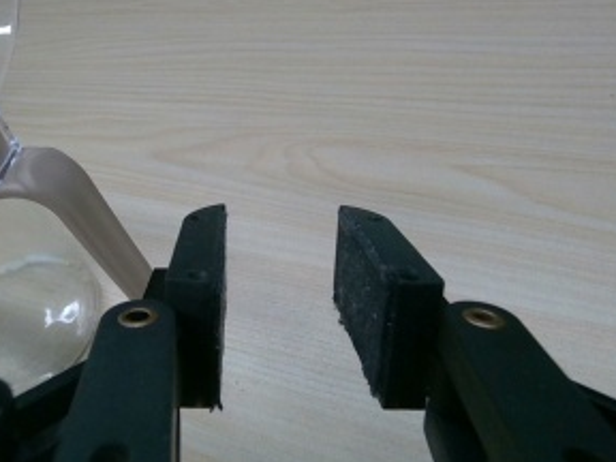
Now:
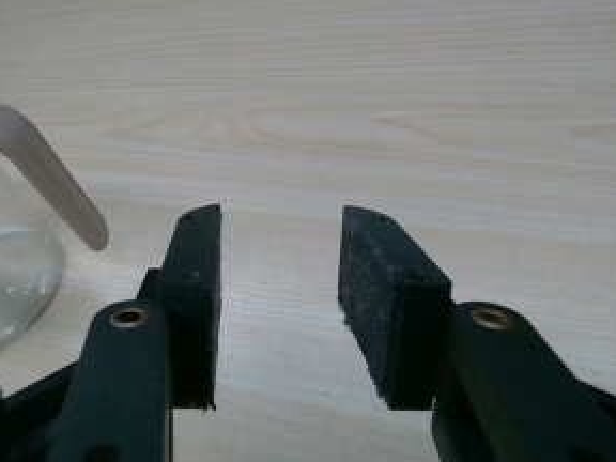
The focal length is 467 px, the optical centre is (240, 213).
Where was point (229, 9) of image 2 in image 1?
[285, 20]
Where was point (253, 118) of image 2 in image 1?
[312, 150]
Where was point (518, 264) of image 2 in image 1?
out of view
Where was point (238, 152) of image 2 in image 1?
[296, 190]
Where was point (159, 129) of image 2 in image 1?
[207, 154]
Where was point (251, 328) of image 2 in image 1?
[312, 411]
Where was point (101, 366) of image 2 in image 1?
on the gripper
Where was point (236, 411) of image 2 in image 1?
out of view
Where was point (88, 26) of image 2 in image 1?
[132, 29]
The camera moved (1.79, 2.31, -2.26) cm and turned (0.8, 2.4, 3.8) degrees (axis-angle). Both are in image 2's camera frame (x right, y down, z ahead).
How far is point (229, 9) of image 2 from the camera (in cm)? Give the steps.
In image 1: (285, 20)
Lens distortion: small
Without the rotation = (285, 20) rotated by (-0.8, -2.4, -3.8) degrees = (253, 26)
Shift in x = 253 - 229 = 24 px
Pixels from centre = 253 - 240 = 13 px
Depth = (focal length * move right - pixels from centre * move ahead) / shift = (467 * 1.79 - 13 * (-2.26)) / 24 = (835.93 - (-29.38)) / 24 = 865.31 / 24 = 36.1 cm
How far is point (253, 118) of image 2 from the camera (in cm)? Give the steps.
In image 1: (312, 150)
Lens distortion: small
Without the rotation = (312, 150) rotated by (-0.8, -2.4, -3.8) degrees = (288, 153)
Shift in x = 288 - 253 = 35 px
Pixels from centre = 288 - 240 = 48 px
Depth = (focal length * move right - pixels from centre * move ahead) / shift = (467 * 1.79 - 48 * (-2.26)) / 35 = (835.93 - (-108.48)) / 35 = 944.41 / 35 = 27.0 cm
